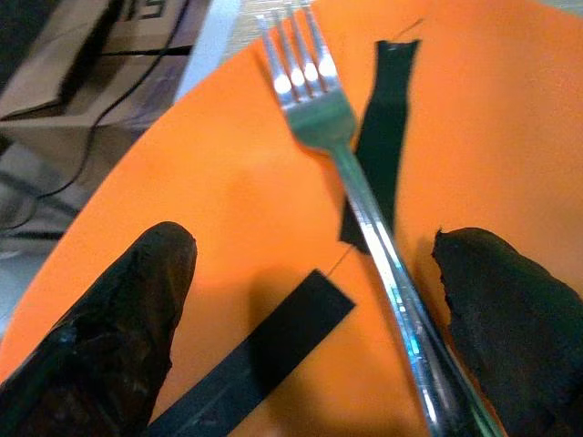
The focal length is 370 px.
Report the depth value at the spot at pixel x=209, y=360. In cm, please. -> 11.0 cm
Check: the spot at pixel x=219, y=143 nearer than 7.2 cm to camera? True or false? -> False
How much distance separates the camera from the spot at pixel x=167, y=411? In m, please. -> 0.107 m
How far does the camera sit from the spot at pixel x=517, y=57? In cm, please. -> 12.0 cm
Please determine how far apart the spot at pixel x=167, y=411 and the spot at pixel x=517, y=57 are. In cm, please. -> 15.5 cm
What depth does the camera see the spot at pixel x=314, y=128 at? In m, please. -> 0.130 m
